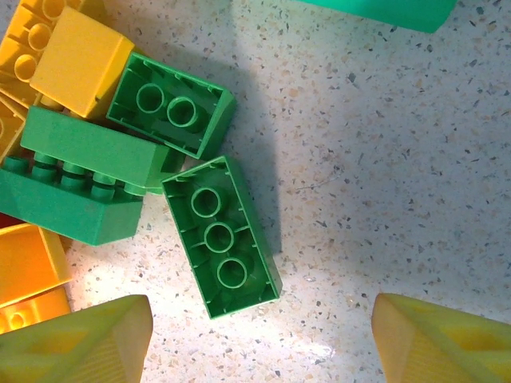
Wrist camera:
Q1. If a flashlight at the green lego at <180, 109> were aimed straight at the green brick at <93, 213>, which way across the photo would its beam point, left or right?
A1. left

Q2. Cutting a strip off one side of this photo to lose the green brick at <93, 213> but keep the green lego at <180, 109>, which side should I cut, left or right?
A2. left

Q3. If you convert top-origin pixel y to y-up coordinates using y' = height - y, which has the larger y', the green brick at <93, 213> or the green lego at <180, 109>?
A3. the green lego

